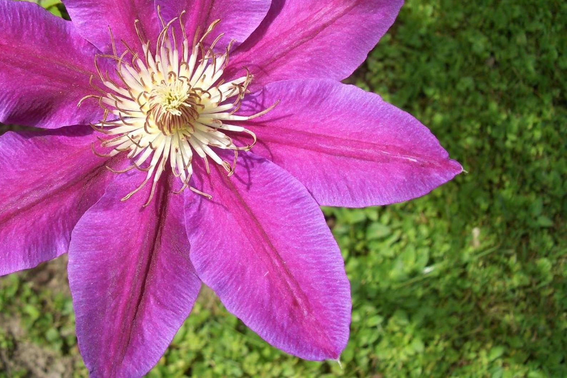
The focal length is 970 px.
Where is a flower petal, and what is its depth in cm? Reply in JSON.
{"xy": [348, 144], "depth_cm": 29.4}
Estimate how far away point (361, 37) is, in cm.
29.8
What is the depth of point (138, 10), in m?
0.31
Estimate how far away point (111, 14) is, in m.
0.30
